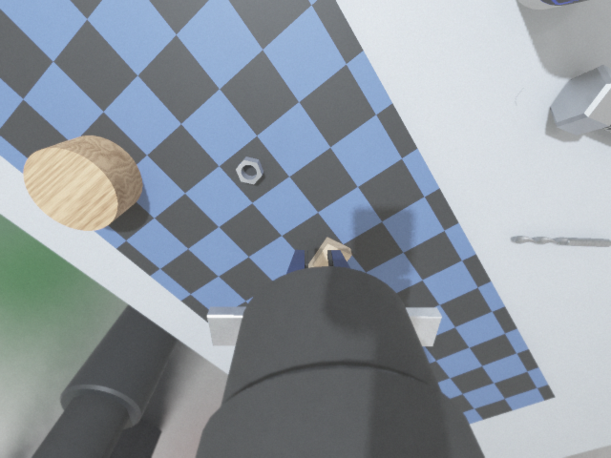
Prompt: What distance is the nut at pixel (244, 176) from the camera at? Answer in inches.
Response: about 8.4 in

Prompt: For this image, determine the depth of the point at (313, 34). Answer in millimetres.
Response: about 175 mm

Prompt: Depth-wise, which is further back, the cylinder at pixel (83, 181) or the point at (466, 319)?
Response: the point at (466, 319)

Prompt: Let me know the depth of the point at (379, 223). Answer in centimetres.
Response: about 23.6 cm

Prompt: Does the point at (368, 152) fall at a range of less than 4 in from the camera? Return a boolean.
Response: false

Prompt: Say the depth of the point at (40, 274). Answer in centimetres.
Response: about 115.5 cm

